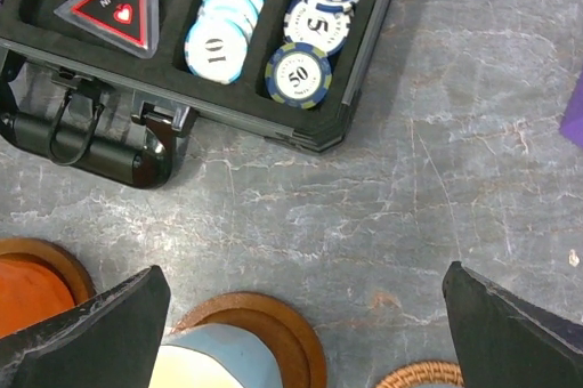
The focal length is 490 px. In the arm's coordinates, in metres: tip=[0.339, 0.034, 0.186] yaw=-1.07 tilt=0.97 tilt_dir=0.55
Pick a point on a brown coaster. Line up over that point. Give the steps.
Brown coaster: at (253, 312)
Going straight down, the gripper lands at: (327, 269)
Gap right in the picture ≈ -0.047 m
Gap up in the picture ≈ -0.027 m
Picture right, in the arm's axes = (cos(yaw), sin(yaw)) = (cos(-1.07), sin(-1.07)) = (0.480, -0.877)
Picture up, in the arm's axes = (-sin(yaw), cos(yaw)) = (0.877, 0.480)
Move = gap right * picture right + gap up * picture up = -0.047 * (0.480, -0.877) + (-0.027) * (0.877, 0.480) = (-0.046, 0.028) m
Target = tip + move = (0.339, 0.034) + (-0.046, 0.028) = (0.293, 0.062) m
Distance to move = sqrt((-0.046)^2 + 0.028^2) = 0.054 m
Already lined up (within 0.02 m)? 0.054 >= 0.02, so no
